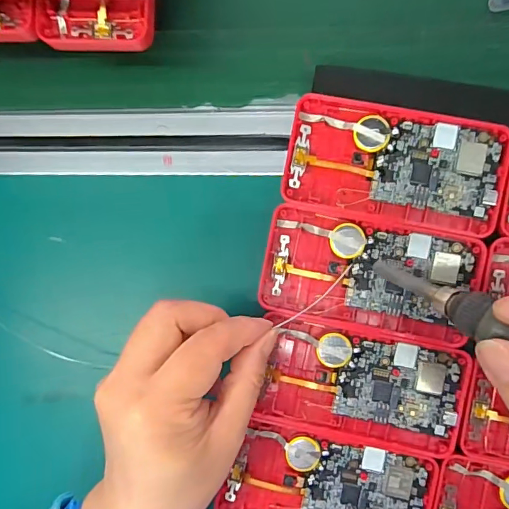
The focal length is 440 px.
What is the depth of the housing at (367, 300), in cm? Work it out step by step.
Endpoints: (265, 246), (479, 287)
Physical span ≈ 12.6 cm
Span in pixels = √((479 - 265)² + (287 - 246)²) = 218 px
Distance = focal length × physical span / span in pixels = 440 × 12.6 / 218 = 25.4 cm
